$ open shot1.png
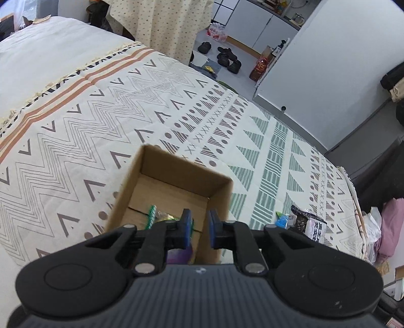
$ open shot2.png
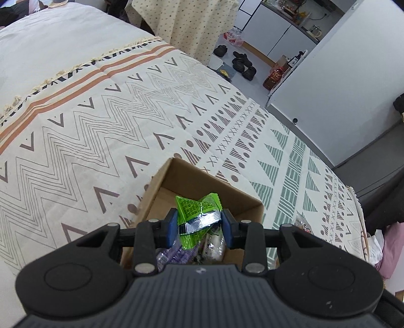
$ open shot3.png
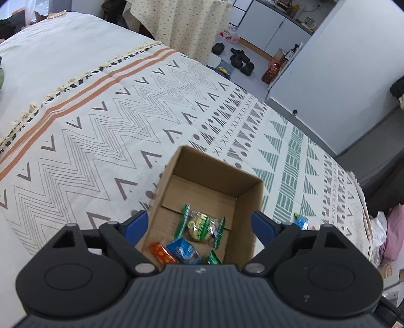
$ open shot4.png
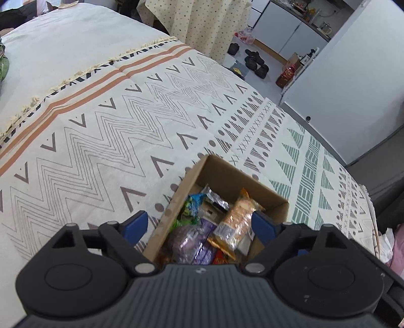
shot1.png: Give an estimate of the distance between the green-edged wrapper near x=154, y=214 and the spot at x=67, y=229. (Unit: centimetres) 16 cm.
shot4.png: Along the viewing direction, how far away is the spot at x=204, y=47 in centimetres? 71 cm.
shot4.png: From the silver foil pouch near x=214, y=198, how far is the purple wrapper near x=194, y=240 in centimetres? 10 cm.
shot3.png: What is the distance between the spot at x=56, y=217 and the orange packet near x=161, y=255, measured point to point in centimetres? 20 cm.
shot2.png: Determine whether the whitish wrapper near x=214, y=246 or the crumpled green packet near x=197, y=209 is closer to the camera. The crumpled green packet.
